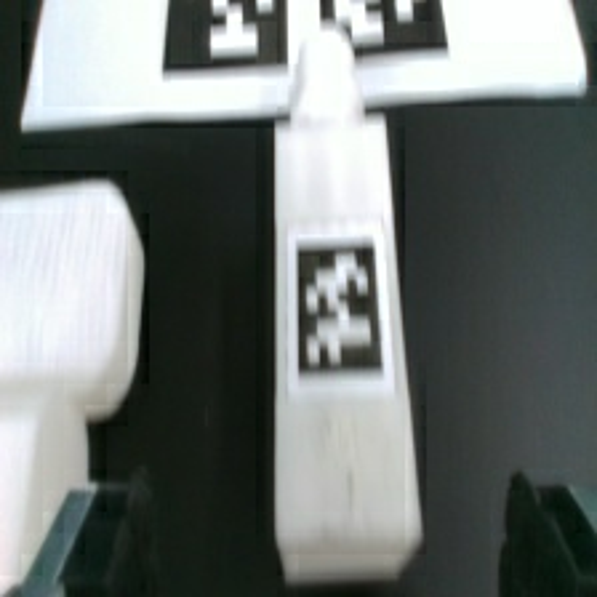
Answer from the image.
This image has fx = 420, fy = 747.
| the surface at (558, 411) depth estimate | 5 inches |
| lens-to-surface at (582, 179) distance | 6 inches |
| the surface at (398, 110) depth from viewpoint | 6 inches |
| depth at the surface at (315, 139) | 4 inches |
